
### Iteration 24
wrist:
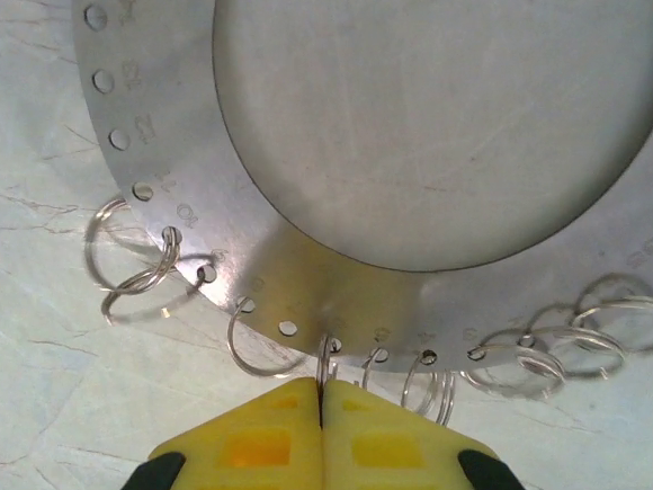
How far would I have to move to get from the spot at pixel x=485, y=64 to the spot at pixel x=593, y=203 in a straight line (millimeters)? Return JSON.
{"value_mm": 38}


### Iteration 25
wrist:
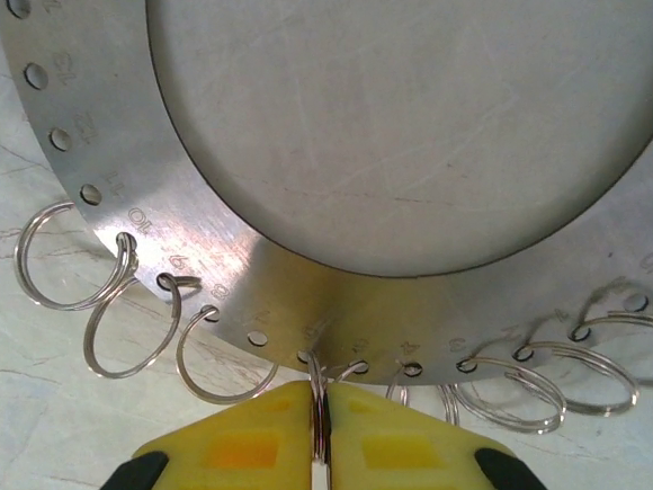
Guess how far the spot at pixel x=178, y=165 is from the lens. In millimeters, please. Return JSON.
{"value_mm": 85}


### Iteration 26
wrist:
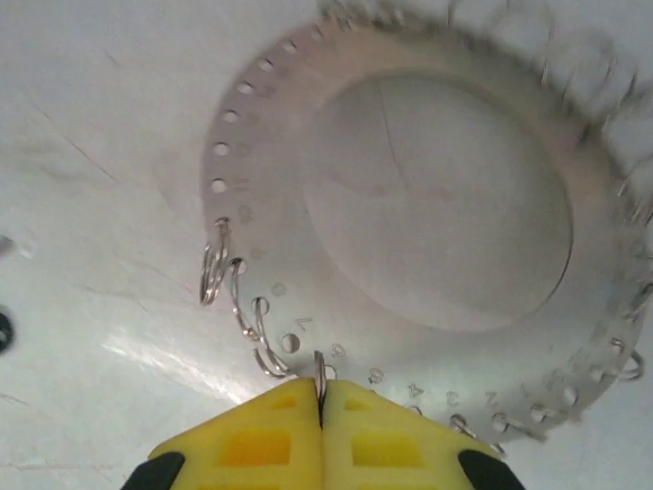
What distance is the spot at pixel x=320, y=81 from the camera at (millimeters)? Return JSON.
{"value_mm": 174}


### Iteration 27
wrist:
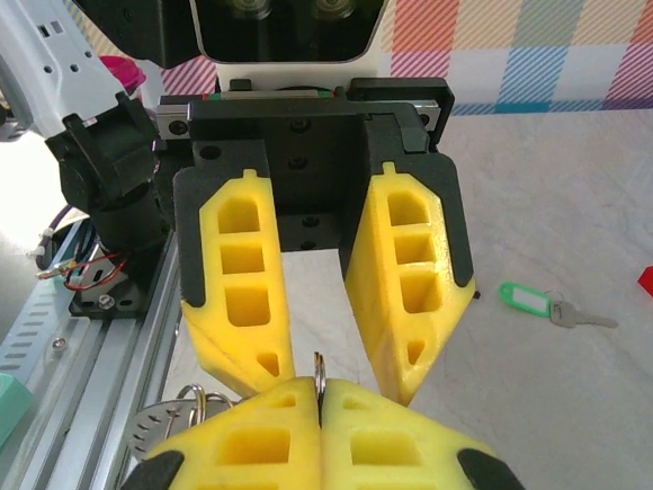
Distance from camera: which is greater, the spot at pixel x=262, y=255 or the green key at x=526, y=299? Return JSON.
{"value": "green key at x=526, y=299"}


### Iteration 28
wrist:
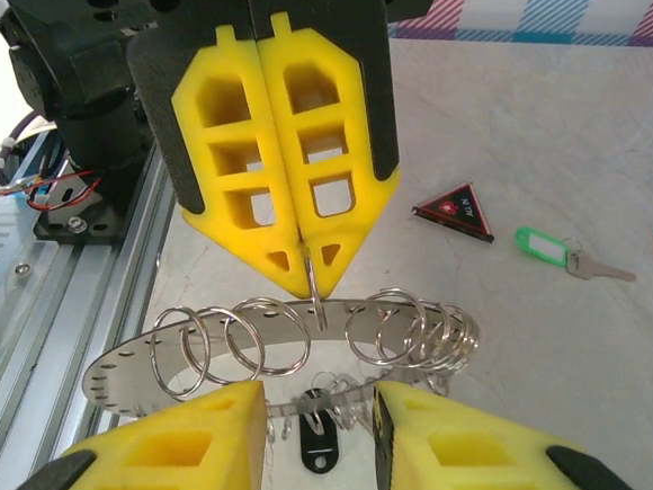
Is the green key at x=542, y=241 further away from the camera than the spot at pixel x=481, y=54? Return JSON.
{"value": false}

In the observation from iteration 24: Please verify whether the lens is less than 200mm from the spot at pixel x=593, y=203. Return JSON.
{"value": true}

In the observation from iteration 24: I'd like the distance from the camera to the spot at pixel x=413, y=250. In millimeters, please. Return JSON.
{"value_mm": 102}

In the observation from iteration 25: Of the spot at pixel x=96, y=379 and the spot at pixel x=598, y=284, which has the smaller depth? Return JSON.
{"value": "spot at pixel x=598, y=284"}

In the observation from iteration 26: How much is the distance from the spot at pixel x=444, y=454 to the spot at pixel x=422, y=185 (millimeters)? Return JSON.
{"value_mm": 120}

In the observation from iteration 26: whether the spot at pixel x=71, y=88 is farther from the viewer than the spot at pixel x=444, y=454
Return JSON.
{"value": true}

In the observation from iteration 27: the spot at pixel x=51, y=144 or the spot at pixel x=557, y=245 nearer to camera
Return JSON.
{"value": "spot at pixel x=51, y=144"}

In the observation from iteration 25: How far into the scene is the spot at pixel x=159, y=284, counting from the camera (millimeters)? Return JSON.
{"value_mm": 95}

